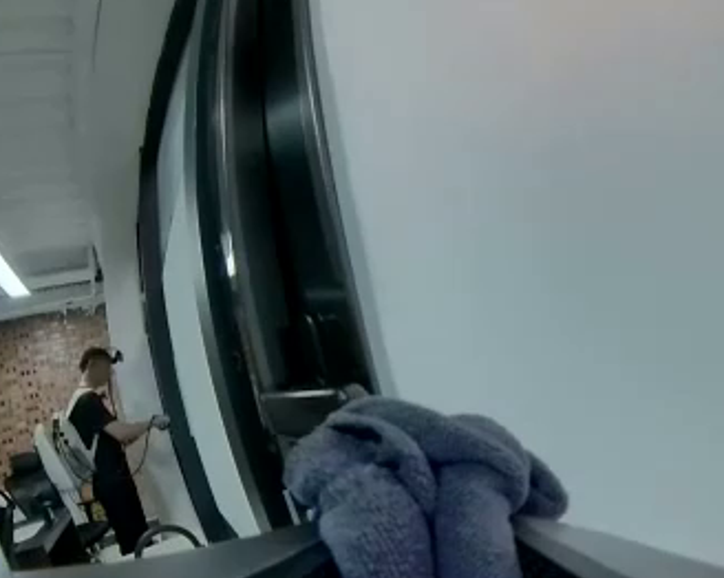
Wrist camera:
Estimate depth: the surface at (471, 195). [cm] -> approximately 15.1 cm
Verify: the surface at (279, 343) has smaller depth from the camera than the surface at (213, 234). -> yes
Tell me which of the surface at (462, 76) and the surface at (215, 292) sits nearer to the lens. -> the surface at (462, 76)
Depth-wise, the surface at (458, 281) or the surface at (460, 459): which comes first? -> the surface at (460, 459)
